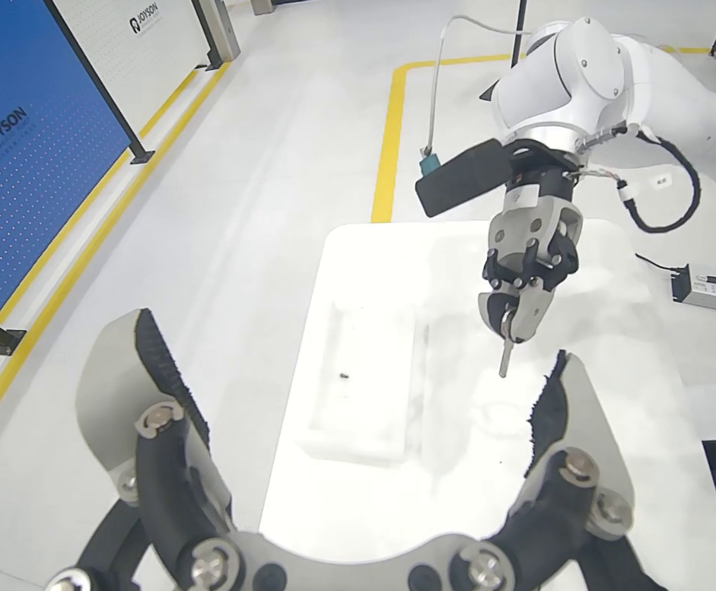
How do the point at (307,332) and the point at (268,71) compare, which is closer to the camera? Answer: point at (307,332)
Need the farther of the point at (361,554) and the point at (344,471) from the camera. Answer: point at (344,471)
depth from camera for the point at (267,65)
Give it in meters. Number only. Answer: 3.30
